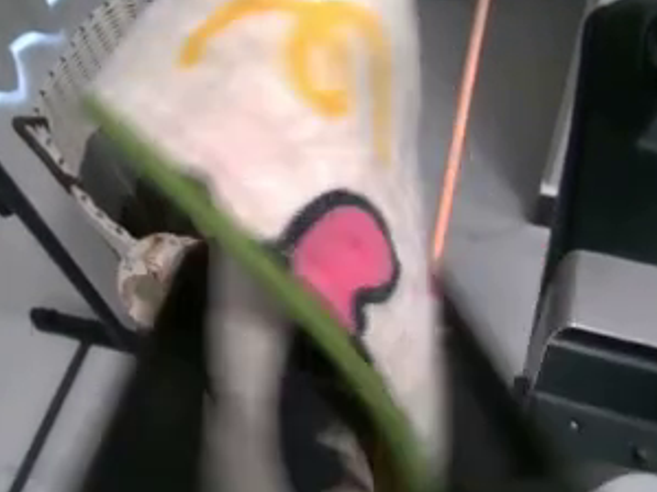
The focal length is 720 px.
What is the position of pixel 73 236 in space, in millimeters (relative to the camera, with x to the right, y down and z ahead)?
(-522, -20, 1414)

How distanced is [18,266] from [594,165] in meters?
1.227

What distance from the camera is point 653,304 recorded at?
1.242 ft

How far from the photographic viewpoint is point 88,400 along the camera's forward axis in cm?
120.2

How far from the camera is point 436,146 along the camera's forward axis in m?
1.444

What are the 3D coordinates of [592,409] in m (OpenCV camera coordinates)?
(0.138, 0.087, 0.393)

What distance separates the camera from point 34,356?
1263mm

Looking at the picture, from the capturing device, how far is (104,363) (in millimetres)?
1240

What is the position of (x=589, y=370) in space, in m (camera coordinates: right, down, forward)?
(0.131, 0.064, 0.377)

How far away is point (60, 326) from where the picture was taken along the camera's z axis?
4.124 ft

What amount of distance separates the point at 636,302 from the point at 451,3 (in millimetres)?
1388

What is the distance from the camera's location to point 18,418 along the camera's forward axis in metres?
1.200

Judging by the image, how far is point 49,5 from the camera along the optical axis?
67.27 inches

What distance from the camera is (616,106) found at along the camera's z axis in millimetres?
456
